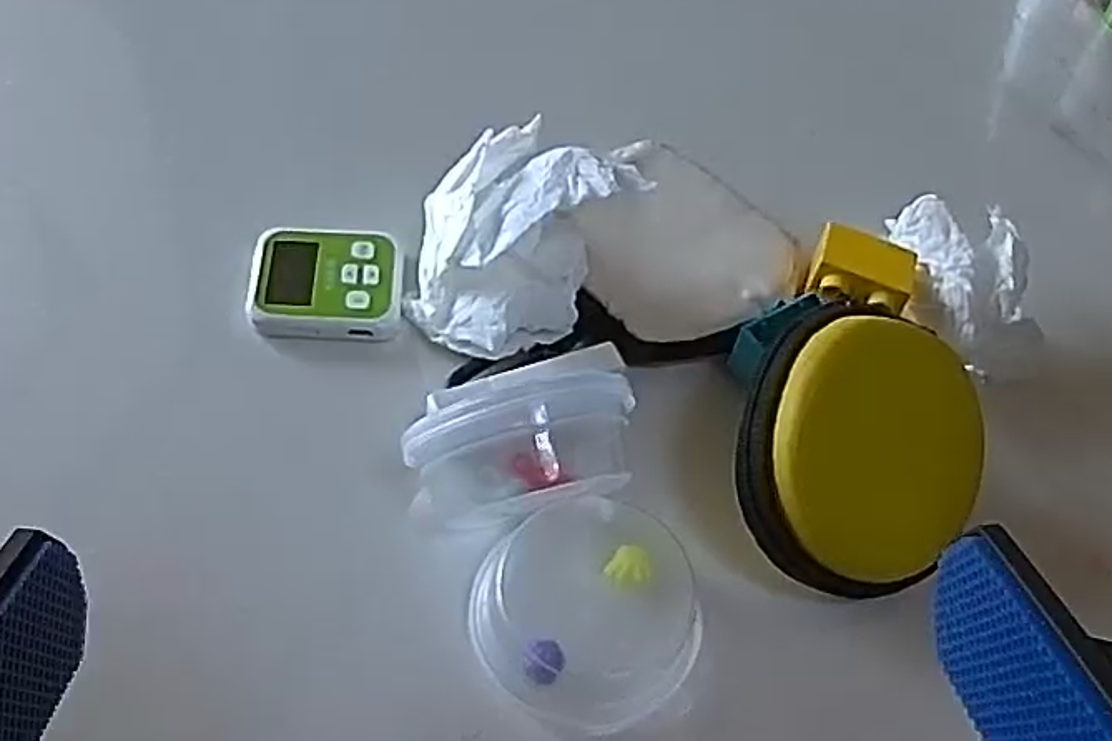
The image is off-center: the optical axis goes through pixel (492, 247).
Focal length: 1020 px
What would the coordinates of the small green timer be in the camera's reference frame (x right, y up, z backward), in cm?
(-5.7, -0.7, -31.1)
